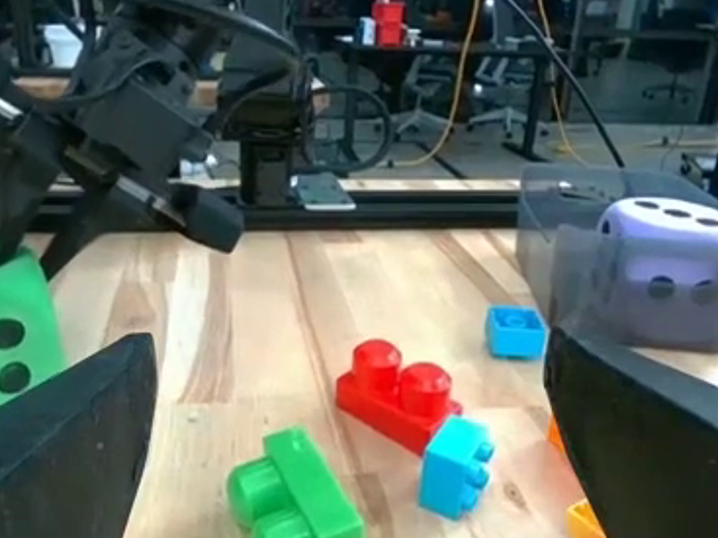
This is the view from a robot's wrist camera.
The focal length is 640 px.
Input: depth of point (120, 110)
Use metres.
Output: 0.275 m
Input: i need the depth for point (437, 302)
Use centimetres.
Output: 50.1 cm
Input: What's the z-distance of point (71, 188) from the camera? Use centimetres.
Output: 62.1 cm
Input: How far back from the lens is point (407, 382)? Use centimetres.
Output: 33.4 cm
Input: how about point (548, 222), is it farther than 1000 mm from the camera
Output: no
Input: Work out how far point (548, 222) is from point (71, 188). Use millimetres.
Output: 467 mm
